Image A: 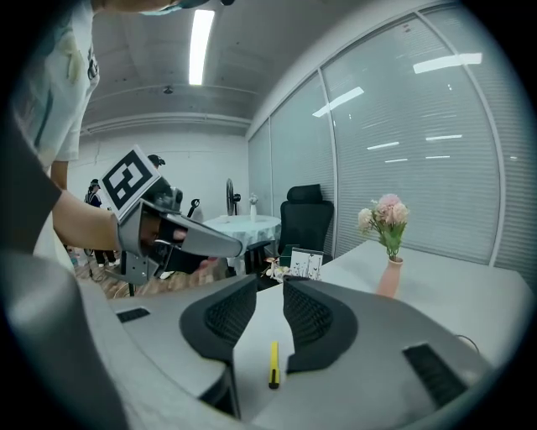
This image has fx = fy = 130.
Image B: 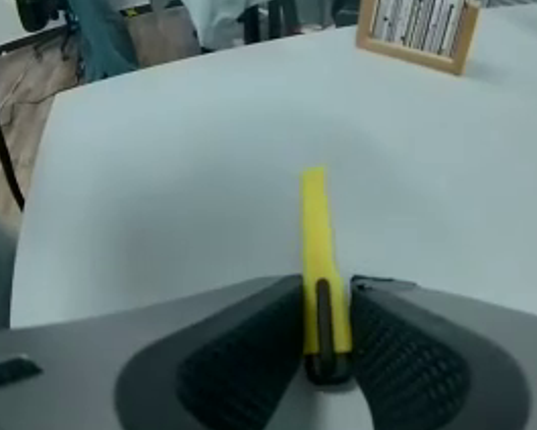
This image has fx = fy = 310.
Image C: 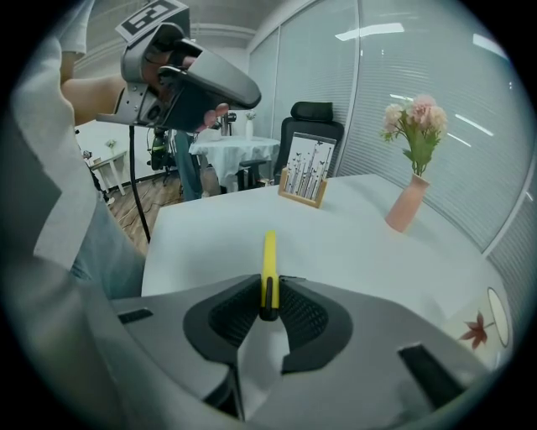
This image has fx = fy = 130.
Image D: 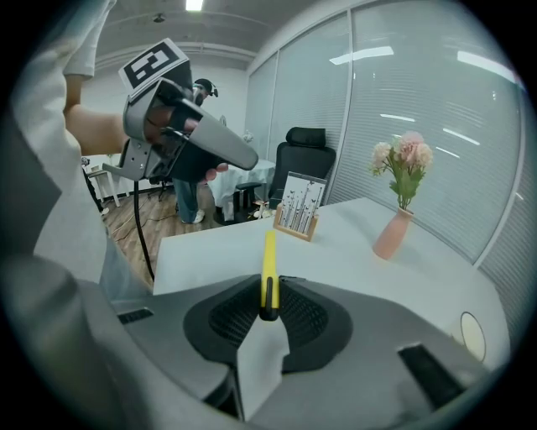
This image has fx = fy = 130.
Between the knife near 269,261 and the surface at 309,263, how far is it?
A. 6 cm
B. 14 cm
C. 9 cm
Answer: B.
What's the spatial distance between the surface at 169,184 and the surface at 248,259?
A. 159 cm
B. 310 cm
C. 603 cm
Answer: B.
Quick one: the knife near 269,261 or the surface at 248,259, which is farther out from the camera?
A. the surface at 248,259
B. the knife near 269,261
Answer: A.
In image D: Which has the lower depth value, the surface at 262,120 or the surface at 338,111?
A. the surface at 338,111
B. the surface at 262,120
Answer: A.
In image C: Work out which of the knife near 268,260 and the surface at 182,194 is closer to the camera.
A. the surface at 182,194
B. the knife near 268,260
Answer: B.
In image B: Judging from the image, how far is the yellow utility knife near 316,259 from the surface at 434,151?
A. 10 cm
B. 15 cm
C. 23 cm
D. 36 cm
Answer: A.
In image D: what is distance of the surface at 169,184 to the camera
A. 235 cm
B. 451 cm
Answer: A.
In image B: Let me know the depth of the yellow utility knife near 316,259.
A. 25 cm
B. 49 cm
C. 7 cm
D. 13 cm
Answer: D.
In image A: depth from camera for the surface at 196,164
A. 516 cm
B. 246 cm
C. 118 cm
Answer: B.
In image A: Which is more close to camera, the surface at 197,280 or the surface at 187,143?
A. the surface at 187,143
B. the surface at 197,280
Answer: B.
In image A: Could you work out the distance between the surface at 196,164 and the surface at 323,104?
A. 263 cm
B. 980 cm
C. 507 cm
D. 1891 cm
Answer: A.
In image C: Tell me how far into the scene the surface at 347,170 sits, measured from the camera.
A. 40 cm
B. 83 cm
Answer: B.
